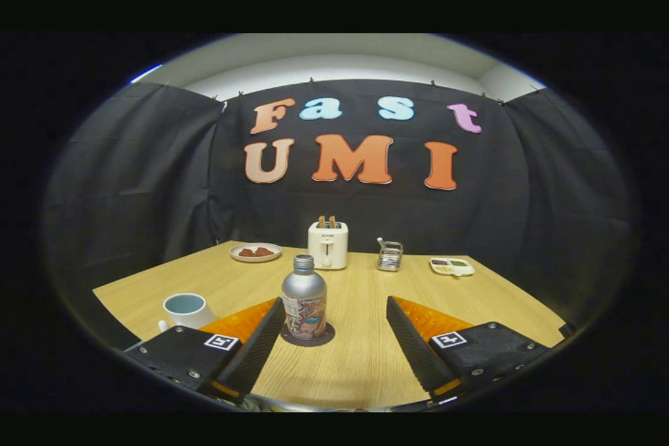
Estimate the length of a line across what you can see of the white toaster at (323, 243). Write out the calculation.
Real size ≈ 14.3 cm
Edge pixels: (307, 243), (347, 243)
Size in pixels = 347 - 307 = 40 px
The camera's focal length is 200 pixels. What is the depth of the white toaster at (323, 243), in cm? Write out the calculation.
Distance from the camera = focal length · real size / size in pixels = 200 · 14.3 / 40 = 71.5 cm
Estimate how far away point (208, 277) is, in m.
0.531
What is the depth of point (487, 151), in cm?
72.2
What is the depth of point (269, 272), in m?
0.645
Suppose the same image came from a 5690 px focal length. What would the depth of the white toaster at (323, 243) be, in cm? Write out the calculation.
Distance from the camera = focal length · real size / size in pixels = 5690 · 14.3 / 40 = 2034.2 cm
